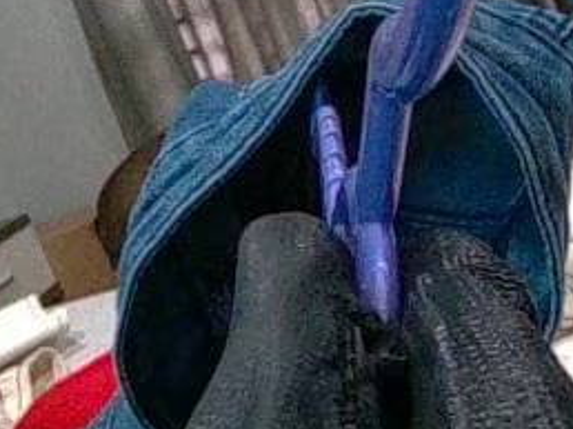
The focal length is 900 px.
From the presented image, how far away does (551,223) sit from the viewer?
16.3 cm

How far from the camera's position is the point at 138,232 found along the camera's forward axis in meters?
0.18

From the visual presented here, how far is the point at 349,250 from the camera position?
0.300 ft

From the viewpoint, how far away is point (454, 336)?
0.237 feet

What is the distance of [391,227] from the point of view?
0.09m

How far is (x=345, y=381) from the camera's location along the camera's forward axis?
0.07m

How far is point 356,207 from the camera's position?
9.0cm

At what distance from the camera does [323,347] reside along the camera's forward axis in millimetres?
72

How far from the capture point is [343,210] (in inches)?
3.99
